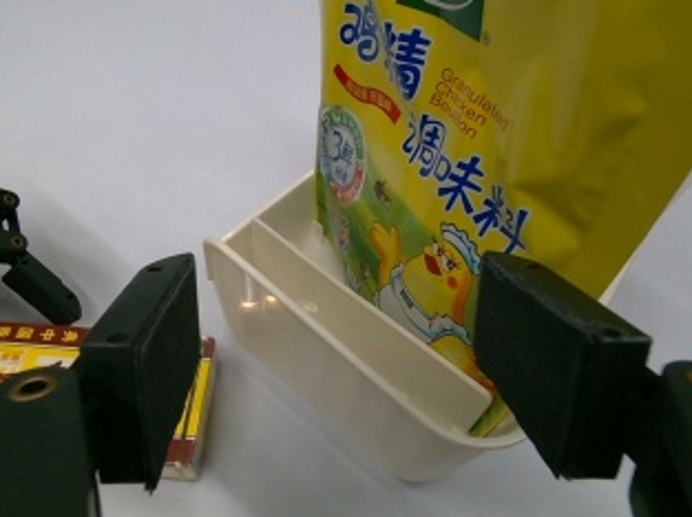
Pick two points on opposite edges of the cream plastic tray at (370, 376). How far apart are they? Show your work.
Real span ≈ 13.6 cm
Edges: (246, 223), (448, 469)
Span in the image = √((448 − 246)² + (469 − 223)²) = 318 px
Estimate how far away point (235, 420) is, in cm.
22.7
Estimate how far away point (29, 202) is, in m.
0.308
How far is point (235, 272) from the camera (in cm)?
18.3
